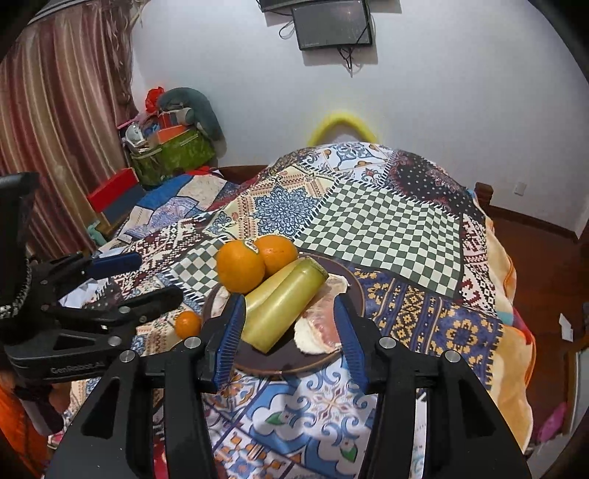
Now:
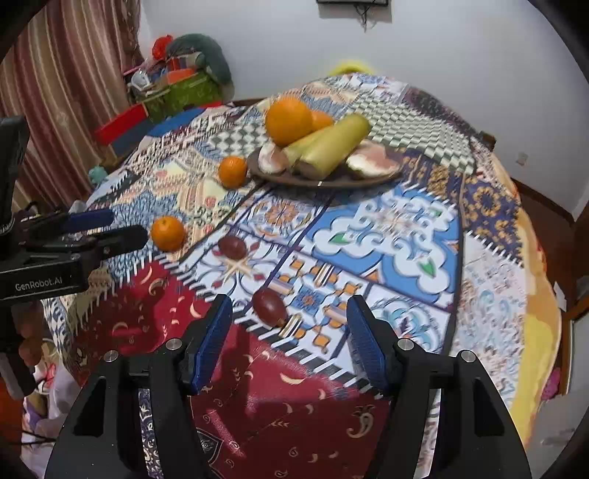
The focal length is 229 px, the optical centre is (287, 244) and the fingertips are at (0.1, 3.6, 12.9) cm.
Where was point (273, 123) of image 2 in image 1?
[222, 275]
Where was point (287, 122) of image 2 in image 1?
[235, 276]
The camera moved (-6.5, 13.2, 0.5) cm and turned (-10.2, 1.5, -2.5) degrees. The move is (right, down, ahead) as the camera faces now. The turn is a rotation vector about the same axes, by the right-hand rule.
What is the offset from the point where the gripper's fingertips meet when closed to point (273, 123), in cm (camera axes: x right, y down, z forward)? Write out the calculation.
Same point in image 1: (222, 275)
Lens distortion: too large to triangulate
Depth ≈ 25.2 cm
Right of the camera ≈ -1.7 cm
Down from the camera ≈ -14.7 cm
Offset = (right, down, depth) - fingertips = (-1.7, -14.7, 25.2) - (0.1, 3.6, 12.9) = (-1.8, -18.3, 12.3) cm
Is that point where the fingertips would close? no
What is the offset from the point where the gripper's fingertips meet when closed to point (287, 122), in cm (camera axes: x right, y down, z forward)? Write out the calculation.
Same point in image 1: (235, 276)
Lens distortion: too large to triangulate
Depth ≈ 24.5 cm
Right of the camera ≈ 0.0 cm
Down from the camera ≈ -14.5 cm
Offset = (right, down, depth) - fingertips = (0.0, -14.5, 24.5) - (0.1, 3.6, 12.9) = (-0.1, -18.1, 11.6) cm
Is that point where the fingertips would close? no
